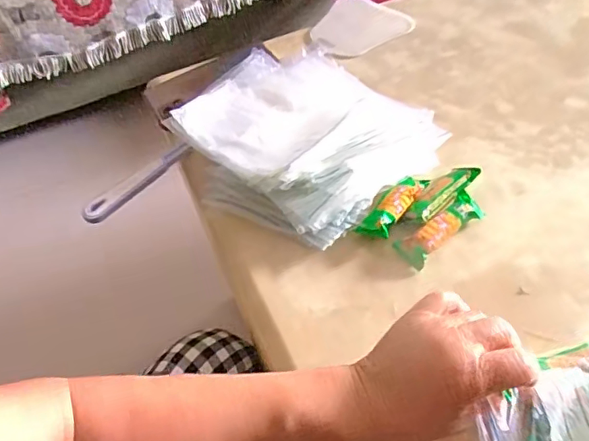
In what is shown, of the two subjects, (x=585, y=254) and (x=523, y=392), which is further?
(x=585, y=254)

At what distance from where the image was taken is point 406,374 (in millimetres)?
327

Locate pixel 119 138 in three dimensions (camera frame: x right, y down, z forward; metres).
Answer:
(-0.450, -0.211, 1.324)

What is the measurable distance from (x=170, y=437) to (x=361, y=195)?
0.846 ft

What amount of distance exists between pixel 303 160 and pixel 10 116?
37.44 inches

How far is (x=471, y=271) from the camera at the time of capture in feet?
1.477

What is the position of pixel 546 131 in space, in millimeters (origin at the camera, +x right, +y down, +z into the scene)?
(266, -95, 549)

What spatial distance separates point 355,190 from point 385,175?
37 mm

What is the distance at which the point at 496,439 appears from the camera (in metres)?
0.327

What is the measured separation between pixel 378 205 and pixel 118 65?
89.5 cm

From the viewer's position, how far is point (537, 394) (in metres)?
0.346

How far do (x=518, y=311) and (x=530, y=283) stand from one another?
0.032 m

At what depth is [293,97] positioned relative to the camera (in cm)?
54.5

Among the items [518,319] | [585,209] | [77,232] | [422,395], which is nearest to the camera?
[422,395]

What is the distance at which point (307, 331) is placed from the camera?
43.7 centimetres

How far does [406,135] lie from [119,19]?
2.763 feet

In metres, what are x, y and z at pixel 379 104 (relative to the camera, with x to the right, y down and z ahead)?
(0.085, -0.116, 0.515)

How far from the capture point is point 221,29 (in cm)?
118.5

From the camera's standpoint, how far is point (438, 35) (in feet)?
2.159

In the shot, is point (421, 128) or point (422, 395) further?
point (421, 128)

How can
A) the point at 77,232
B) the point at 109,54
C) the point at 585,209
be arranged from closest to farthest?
the point at 585,209 < the point at 109,54 < the point at 77,232

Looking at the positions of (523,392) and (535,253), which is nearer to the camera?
(523,392)

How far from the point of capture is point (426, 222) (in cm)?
46.5
